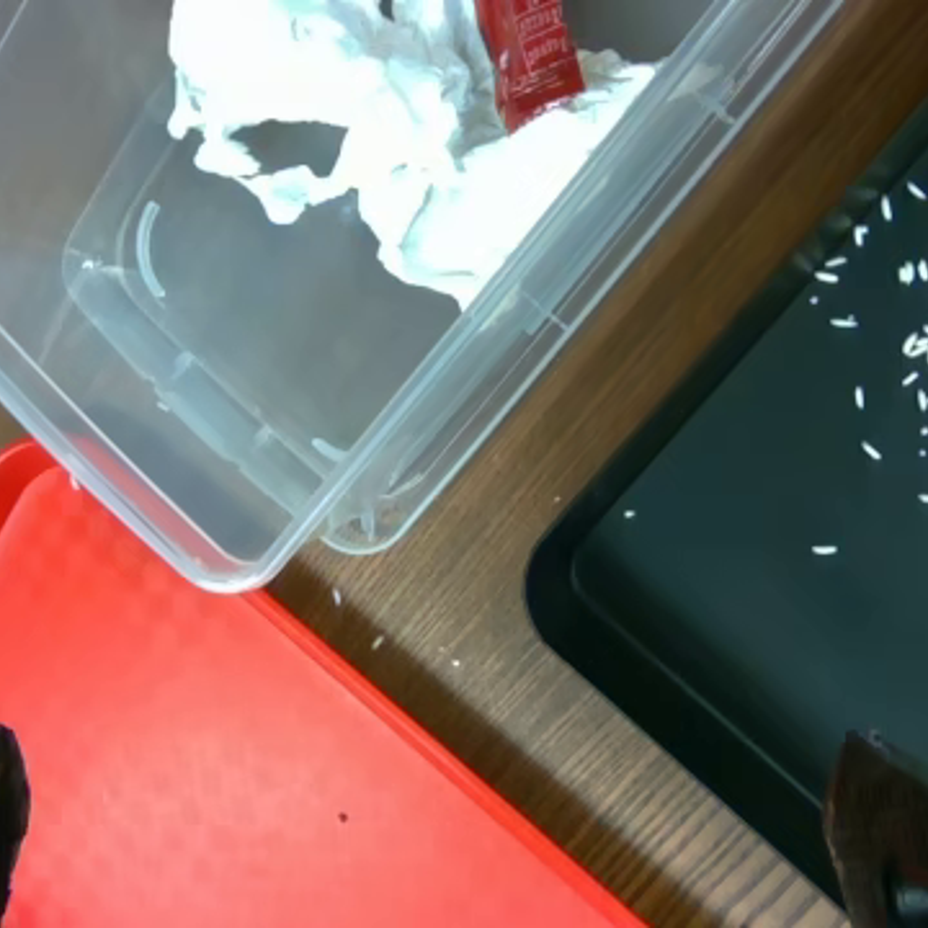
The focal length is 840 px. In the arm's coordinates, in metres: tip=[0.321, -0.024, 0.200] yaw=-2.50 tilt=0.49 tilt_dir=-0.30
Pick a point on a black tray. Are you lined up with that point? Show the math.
Black tray: pixel (761, 645)
Where the gripper would land: (605, 541)
Gap right in the picture ≈ 0.051 m
Gap up in the picture ≈ -0.033 m
Picture right, in the arm's axes = (cos(yaw), sin(yaw)) = (cos(-2.50), sin(-2.50)) = (-0.801, -0.598)
Picture up, in the arm's axes = (-sin(yaw), cos(yaw)) = (0.598, -0.801)
Move = gap right × picture right + gap up × picture up = 0.051 × (-0.801, -0.598) + (-0.033) × (0.598, -0.801) = (-0.061, -0.004) m
Goal = tip + move = (0.321, -0.024) + (-0.061, -0.004) = (0.260, -0.028) m
Distance to move = √((-0.061)² + (-0.004)²) = 0.061 m
Lined up (within 0.02 m)? 0.061 ≥ 0.02, so no
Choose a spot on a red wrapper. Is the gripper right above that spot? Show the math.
Red wrapper: pixel (545, 78)
Where the gripper would land: (605, 541)
Gap right in the picture ≈ -0.016 m
Gap up in the picture ≈ 0.146 m
Picture right, in the arm's axes = (cos(yaw), sin(yaw)) = (cos(-2.50), sin(-2.50)) = (-0.801, -0.598)
Picture up, in the arm's axes = (-sin(yaw), cos(yaw)) = (0.598, -0.801)
Move = gap right × picture right + gap up × picture up = -0.016 × (-0.801, -0.598) + 0.146 × (0.598, -0.801) = (0.100, -0.107) m
Goal = tip + move = (0.321, -0.024) + (0.100, -0.107) = (0.421, -0.131) m
Distance to move = √(0.100² + (-0.107)²) = 0.146 m
Lined up (within 0.02 m)? 0.146 ≥ 0.02, so no
